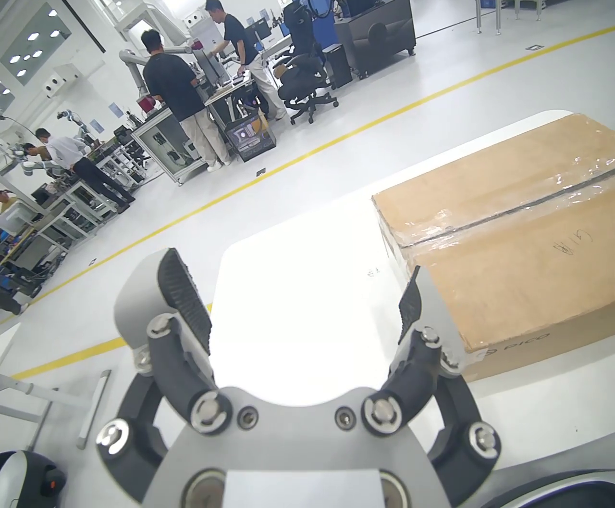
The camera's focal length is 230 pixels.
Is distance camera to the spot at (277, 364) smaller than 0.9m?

Yes.

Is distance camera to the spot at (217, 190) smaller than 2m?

No.

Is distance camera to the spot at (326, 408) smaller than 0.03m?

No.

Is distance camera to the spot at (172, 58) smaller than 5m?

Yes.

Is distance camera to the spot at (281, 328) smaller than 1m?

Yes.

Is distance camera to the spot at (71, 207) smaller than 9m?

Yes.

